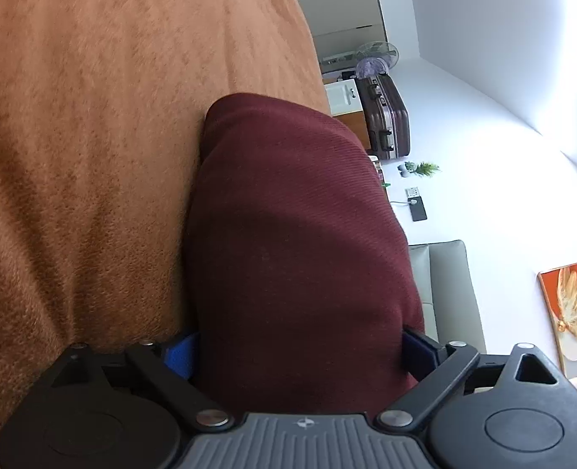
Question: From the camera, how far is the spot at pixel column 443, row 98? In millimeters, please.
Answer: 2166 mm

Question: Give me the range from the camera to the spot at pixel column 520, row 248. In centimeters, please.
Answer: 134.3 cm

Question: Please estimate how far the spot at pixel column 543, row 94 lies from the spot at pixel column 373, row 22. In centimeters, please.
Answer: 164.4 cm

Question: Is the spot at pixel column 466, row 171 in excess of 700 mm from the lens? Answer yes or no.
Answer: Yes

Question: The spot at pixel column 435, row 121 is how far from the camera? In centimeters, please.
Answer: 204.2 cm

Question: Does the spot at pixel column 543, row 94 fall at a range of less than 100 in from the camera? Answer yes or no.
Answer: Yes

